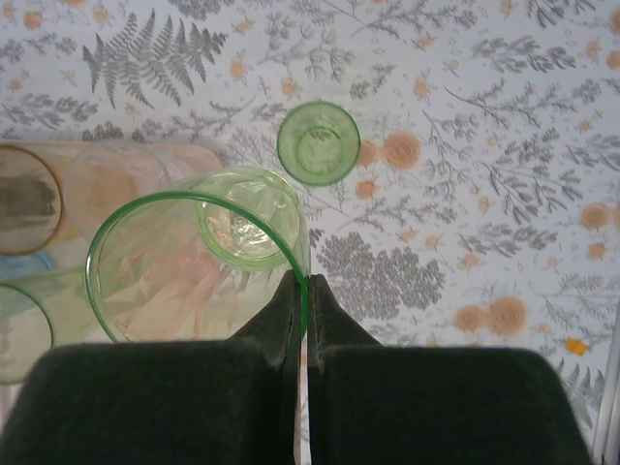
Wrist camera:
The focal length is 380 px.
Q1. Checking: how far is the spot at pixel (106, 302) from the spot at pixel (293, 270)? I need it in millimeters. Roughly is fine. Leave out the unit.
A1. 75

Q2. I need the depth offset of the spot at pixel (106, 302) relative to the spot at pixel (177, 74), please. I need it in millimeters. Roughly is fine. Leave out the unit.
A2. -258

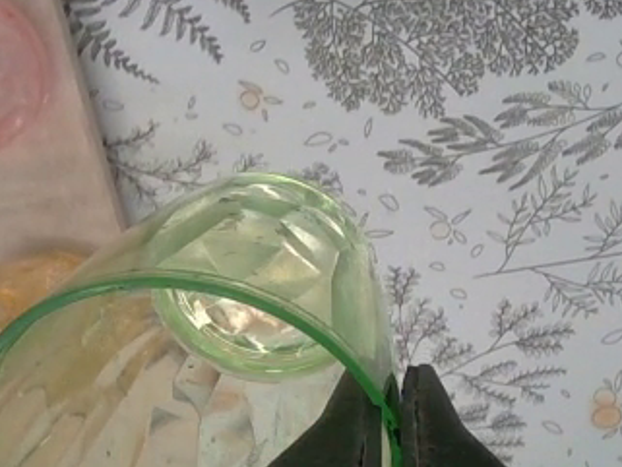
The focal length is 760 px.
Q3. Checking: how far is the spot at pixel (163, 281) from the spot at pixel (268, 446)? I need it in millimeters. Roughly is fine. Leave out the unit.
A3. 67

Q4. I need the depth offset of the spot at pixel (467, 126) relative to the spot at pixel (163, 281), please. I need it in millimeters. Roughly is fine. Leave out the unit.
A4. 176

